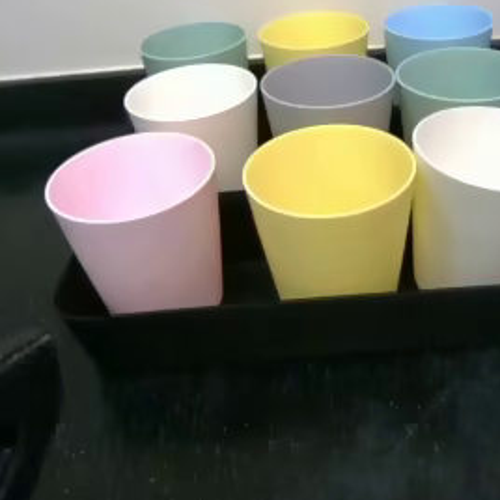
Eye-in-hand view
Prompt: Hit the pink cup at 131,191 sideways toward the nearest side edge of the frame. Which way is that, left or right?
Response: left

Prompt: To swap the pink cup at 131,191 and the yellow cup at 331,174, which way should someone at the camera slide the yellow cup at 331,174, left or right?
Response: left

